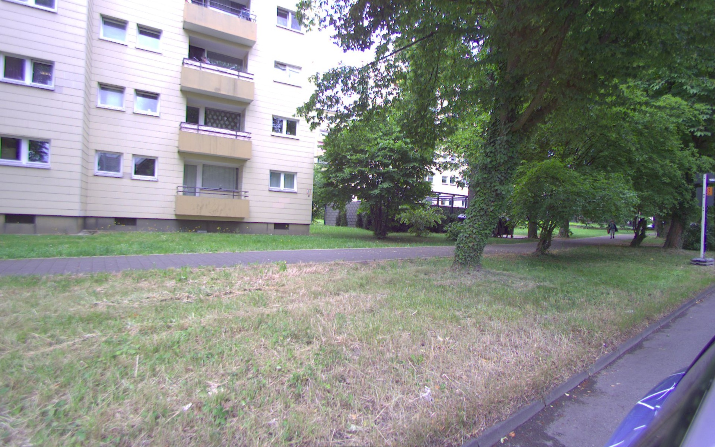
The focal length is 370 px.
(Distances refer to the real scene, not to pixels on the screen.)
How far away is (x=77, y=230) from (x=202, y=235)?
4.25m

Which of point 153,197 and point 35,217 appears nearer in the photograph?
point 35,217

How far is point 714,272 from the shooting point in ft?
33.5

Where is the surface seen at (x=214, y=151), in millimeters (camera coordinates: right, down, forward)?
(-6073, -2887, 16281)

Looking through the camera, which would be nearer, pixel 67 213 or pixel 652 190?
pixel 652 190

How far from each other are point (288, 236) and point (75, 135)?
8.48m

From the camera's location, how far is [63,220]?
43.2ft

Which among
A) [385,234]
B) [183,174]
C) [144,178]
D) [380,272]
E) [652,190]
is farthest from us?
[385,234]

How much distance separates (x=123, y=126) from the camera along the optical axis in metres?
15.2

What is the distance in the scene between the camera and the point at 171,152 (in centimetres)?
1610

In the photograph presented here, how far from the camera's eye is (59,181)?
13.1 m

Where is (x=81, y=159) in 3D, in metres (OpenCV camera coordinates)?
(-9.85, -2.10, 13.44)

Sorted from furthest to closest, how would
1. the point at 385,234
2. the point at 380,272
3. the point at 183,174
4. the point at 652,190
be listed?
the point at 385,234, the point at 183,174, the point at 652,190, the point at 380,272

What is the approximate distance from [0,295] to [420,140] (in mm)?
9001

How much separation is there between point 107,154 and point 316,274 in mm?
13055

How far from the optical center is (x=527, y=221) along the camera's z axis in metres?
10.6

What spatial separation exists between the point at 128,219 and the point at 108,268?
9.78 metres

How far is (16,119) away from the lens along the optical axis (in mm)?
12452

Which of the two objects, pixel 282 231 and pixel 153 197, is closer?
pixel 153 197

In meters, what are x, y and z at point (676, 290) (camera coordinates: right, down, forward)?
(6.36, 1.34, 7.26)

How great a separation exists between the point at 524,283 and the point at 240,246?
8.13m

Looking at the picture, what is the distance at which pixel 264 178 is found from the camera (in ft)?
59.5

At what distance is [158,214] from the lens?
15.9 metres
